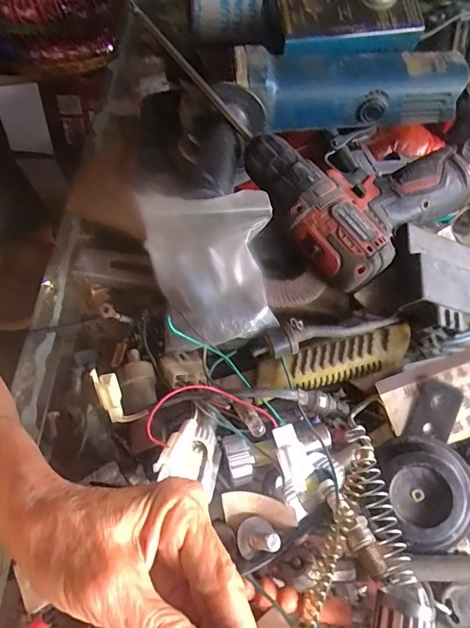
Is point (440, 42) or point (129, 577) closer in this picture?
point (129, 577)

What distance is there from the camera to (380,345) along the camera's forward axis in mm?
327

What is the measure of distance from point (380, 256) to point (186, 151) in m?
0.249

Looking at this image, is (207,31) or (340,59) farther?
(207,31)

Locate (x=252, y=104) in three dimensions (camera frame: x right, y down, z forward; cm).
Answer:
(1.5, -18.8, 40.0)

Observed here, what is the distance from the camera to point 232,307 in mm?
311

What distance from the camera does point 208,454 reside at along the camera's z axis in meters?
0.289

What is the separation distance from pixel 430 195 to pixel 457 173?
0.038m

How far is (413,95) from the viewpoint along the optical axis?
407 mm

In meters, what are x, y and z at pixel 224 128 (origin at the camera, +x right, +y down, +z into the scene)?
(-0.009, -0.162, 0.389)

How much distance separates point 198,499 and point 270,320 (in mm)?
143

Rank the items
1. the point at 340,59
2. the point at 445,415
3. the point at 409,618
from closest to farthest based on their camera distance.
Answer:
the point at 409,618 → the point at 445,415 → the point at 340,59

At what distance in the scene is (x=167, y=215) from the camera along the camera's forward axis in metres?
0.338

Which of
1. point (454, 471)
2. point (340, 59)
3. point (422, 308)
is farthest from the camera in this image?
point (340, 59)

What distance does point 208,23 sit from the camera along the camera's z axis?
22.40 inches

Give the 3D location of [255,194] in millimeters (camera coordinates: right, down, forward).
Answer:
(15, -85, 316)

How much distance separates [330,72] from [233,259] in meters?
0.241

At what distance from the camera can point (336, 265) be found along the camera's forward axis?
1.099 feet

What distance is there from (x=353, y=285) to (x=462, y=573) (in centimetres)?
19.4

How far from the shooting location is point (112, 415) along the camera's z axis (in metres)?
0.287

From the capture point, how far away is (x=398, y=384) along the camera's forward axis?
31.0 centimetres

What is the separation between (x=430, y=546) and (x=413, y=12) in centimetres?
47.3

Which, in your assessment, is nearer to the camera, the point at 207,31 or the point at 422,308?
the point at 422,308
